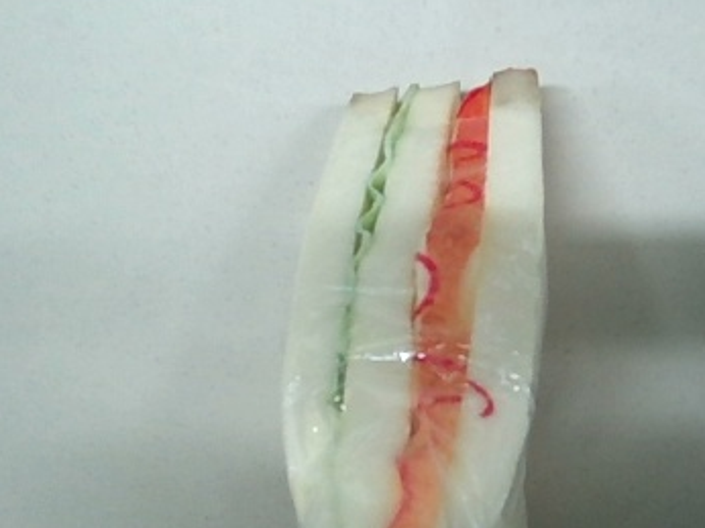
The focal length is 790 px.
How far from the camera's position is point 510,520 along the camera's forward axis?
15.1 centimetres

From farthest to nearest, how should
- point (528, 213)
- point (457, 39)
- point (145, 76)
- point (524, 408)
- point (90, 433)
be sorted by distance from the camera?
point (90, 433)
point (145, 76)
point (457, 39)
point (528, 213)
point (524, 408)

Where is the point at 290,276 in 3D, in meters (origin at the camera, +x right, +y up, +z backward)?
(-0.017, -0.004, -0.227)

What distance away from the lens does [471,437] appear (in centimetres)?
13.1

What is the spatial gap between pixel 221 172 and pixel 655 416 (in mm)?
138

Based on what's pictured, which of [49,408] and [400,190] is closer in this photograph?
[400,190]

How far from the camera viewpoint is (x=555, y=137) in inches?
7.92

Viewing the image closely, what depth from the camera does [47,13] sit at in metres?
0.227

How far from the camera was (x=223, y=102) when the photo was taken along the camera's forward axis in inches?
8.69

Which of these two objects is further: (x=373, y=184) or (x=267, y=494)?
(x=267, y=494)

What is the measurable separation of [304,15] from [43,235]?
0.328 feet

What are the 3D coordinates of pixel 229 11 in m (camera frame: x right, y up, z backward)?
(-0.031, 0.066, -0.215)

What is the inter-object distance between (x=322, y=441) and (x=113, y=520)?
149 millimetres

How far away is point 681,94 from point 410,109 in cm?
6.9

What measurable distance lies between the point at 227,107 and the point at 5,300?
92 mm

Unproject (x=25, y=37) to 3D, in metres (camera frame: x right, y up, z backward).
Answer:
(-0.087, 0.061, -0.230)

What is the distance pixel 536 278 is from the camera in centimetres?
14.7

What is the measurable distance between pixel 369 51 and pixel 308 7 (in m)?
0.019

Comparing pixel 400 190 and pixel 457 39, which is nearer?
pixel 400 190

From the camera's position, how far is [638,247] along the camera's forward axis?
0.661 ft

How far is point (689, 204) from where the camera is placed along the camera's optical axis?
0.196 meters

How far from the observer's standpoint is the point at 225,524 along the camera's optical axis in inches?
9.81

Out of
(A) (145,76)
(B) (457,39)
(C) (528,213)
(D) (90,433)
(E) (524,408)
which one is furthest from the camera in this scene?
(D) (90,433)
